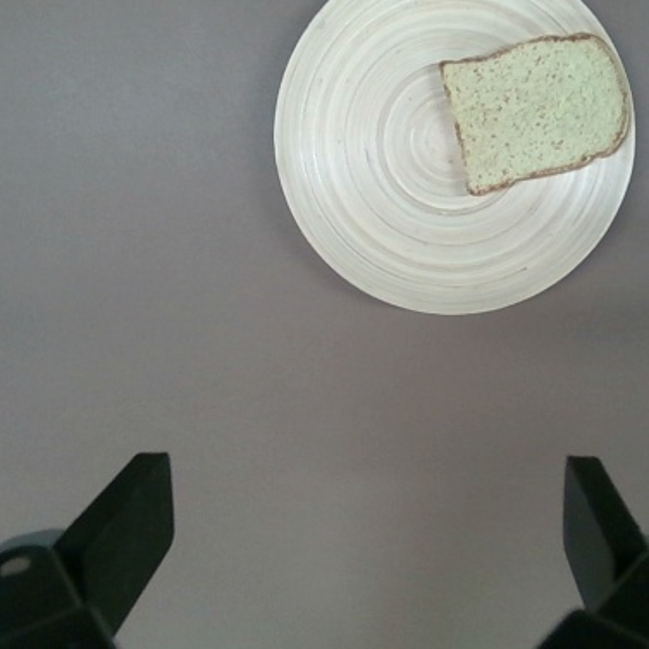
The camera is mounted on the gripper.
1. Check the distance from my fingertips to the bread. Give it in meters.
0.443 m
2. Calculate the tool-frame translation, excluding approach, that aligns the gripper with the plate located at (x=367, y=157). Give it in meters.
0.028 m to the left / 0.100 m up
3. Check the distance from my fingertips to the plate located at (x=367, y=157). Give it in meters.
0.447 m
